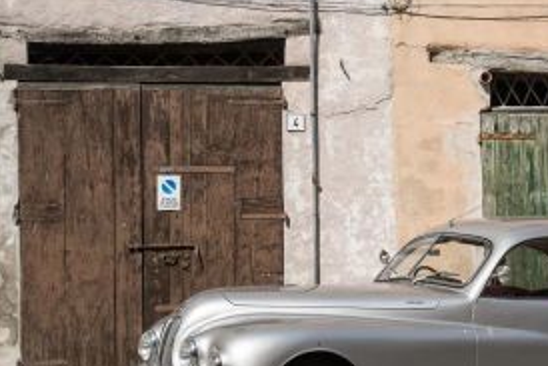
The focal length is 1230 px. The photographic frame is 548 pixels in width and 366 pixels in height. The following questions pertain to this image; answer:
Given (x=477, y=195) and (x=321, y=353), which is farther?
(x=477, y=195)

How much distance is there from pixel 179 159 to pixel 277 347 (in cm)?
421

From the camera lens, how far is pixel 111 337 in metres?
10.8

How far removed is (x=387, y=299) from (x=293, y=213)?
362cm

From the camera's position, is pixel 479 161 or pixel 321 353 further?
pixel 479 161

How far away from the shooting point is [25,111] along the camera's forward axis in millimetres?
10852

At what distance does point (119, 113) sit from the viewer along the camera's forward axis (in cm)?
1091

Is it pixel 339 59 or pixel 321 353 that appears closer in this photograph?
pixel 321 353

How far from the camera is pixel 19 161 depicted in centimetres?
1085

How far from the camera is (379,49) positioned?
37.2 ft

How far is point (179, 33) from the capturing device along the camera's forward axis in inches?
436

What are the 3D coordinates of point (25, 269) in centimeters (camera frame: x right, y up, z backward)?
(-213, -74, -1078)

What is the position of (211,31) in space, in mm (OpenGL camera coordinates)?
(-562, 1365, -11123)

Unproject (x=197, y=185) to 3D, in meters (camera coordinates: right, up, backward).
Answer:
(-0.68, -0.02, -11.01)

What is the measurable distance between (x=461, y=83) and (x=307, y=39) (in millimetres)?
1495

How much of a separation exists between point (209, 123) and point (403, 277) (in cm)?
327

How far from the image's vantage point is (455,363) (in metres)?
7.47

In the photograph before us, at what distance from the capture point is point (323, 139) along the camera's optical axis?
36.7ft

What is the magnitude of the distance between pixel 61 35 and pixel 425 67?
3.29m

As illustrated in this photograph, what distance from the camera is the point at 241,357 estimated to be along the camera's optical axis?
22.9 ft

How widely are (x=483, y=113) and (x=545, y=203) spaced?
40.4 inches
